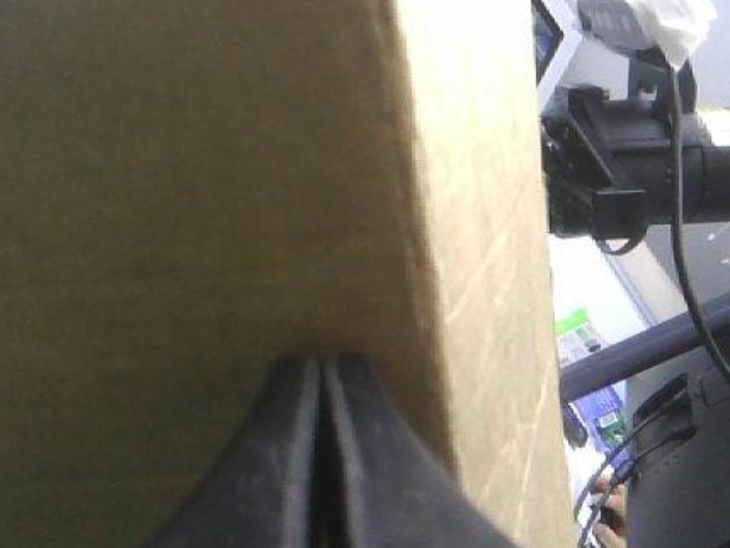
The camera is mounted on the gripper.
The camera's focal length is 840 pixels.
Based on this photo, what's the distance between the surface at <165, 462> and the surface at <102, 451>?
They're about 10 millimeters apart.
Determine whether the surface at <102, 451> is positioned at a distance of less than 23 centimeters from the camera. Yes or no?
Yes
